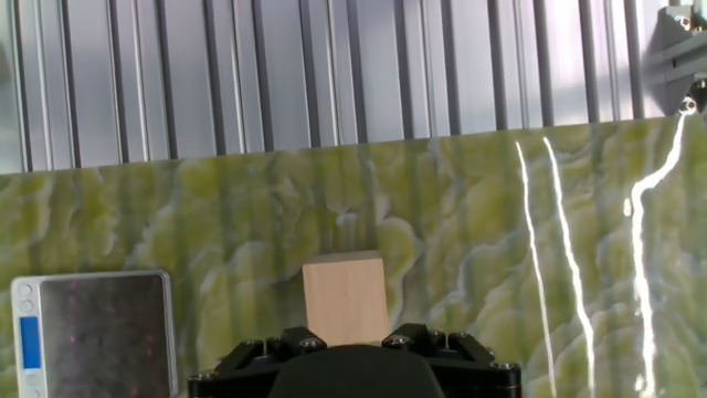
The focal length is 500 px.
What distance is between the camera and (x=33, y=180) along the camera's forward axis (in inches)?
16.28

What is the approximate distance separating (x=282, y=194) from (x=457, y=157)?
15.3 centimetres

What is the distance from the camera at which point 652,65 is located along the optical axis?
0.43m

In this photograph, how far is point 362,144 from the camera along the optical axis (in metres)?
0.42

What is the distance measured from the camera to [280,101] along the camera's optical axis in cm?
42.3

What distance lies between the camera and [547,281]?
429 millimetres

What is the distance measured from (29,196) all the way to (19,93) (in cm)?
8.6

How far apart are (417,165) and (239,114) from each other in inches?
6.17

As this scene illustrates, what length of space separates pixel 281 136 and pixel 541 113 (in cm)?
22.4

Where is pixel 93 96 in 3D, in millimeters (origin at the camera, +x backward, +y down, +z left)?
(-417, -91, 220)

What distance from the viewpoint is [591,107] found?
0.43 meters

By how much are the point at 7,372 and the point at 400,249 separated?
34.4 cm

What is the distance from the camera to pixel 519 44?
0.43 metres

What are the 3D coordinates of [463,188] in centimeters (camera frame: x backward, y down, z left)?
(-42.6, -1.5, -9.0)

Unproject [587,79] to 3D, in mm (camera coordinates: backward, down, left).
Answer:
(-431, -109, -197)

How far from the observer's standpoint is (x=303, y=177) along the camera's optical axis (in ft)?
1.38

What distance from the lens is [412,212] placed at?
0.42 m

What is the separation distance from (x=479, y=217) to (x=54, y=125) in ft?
1.20
